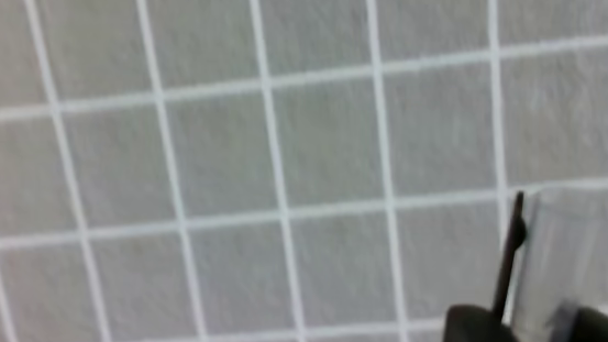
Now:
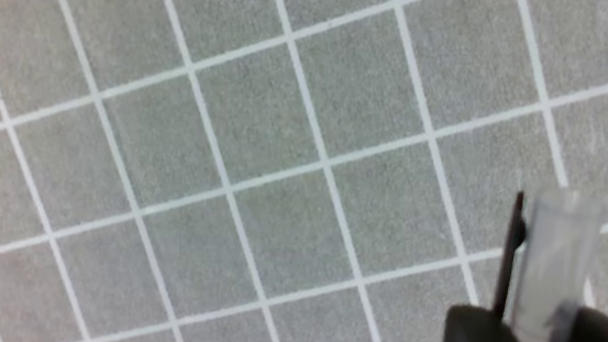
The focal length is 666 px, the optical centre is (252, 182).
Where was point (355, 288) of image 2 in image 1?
[277, 220]
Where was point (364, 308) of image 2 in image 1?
[283, 241]
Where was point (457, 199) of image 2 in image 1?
[393, 140]
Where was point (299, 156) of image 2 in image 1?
[239, 73]
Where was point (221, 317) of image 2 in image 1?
[133, 233]
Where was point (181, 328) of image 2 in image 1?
[88, 240]
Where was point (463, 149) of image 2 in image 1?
[407, 88]
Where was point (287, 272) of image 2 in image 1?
[209, 194]
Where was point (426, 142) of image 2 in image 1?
[371, 76]
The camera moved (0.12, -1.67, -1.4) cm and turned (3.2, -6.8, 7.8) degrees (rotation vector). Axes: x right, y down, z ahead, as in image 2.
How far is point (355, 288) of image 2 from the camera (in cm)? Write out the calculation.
Same point in image 1: (277, 220)
Lens distortion: small
Without the rotation = (277, 220) rotated by (-3.2, 6.8, -7.8) degrees = (365, 249)
Disparity in y = 249 − 288 = -39 px
Pixels from centre = 249 − 182 = 67 px
Depth = (focal length × move down − pixels from centre × move ahead) / disparity = (666 × (-1.67) − 67 × (-1.4)) / (-39) = (-1112.22 − (-93.8)) / (-39) = -1018.42 / (-39) = 26.1 cm
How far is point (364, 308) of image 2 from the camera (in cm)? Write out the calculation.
Same point in image 1: (283, 241)
Lens distortion: small
Without the rotation = (283, 241) rotated by (-3.2, 6.8, -7.8) degrees = (374, 269)
Disparity in y = 269 − 308 = -39 px
Pixels from centre = 269 − 182 = 87 px
Depth = (focal length × move down − pixels from centre × move ahead) / disparity = (666 × (-1.67) − 87 × (-1.4)) / (-39) = (-1112.22 − (-121.8)) / (-39) = -990.42 / (-39) = 25.4 cm
